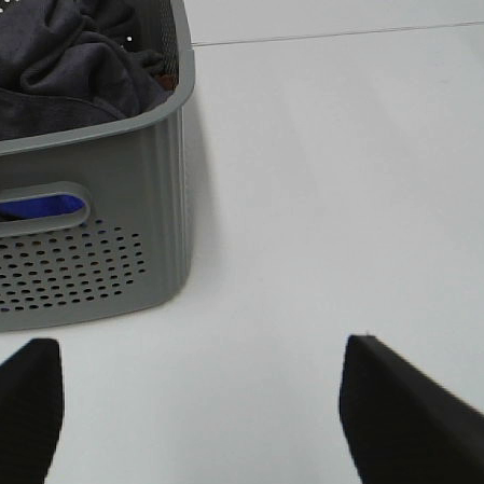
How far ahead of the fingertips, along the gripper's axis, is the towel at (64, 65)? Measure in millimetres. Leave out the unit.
402
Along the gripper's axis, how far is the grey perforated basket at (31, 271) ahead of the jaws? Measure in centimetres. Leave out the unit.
22.7
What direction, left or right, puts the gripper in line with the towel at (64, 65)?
left
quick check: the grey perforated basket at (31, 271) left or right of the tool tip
left
